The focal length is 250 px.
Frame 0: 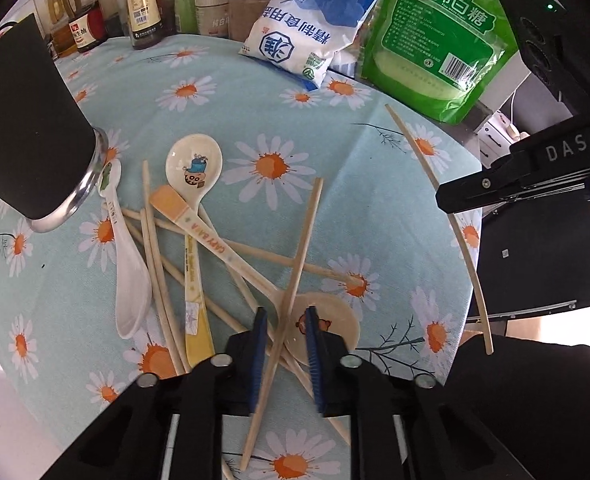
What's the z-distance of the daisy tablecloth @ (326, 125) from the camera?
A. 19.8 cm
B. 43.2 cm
A
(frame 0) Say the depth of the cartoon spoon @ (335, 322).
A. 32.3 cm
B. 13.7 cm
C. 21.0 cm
B
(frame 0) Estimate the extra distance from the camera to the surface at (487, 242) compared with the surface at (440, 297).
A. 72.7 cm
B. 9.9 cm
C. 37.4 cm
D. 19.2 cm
A
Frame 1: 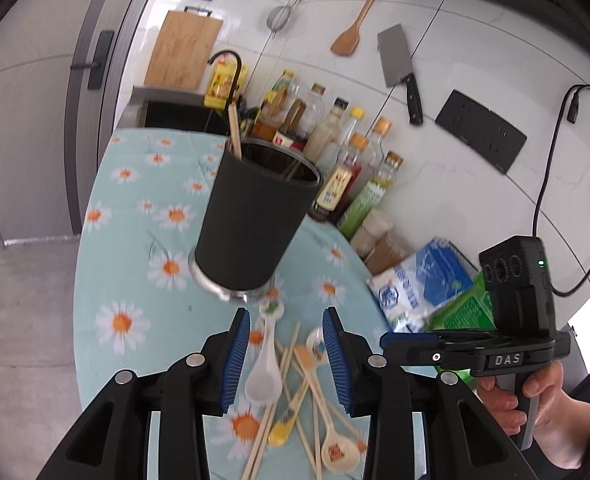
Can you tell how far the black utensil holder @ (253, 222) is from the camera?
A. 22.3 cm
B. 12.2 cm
A
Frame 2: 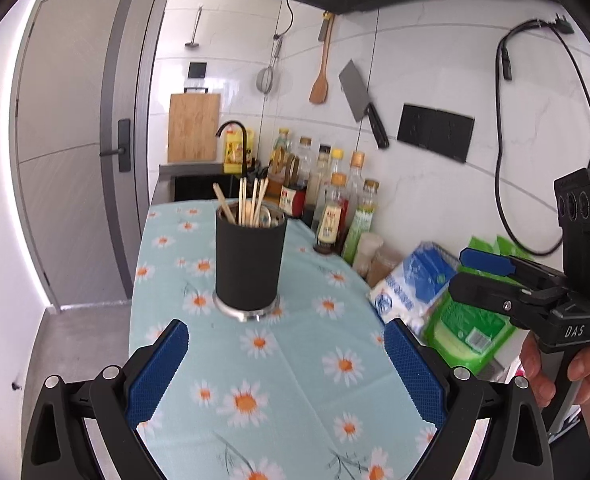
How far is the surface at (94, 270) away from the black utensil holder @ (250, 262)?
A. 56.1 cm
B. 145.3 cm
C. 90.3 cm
B
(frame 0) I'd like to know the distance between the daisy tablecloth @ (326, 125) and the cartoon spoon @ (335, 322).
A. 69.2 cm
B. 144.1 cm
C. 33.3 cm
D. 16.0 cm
D
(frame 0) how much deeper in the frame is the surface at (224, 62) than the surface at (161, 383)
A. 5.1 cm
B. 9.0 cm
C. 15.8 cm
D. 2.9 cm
C
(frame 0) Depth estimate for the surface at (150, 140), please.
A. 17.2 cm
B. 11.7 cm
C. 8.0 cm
A
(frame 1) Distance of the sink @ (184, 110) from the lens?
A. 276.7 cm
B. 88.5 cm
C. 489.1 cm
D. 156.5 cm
B
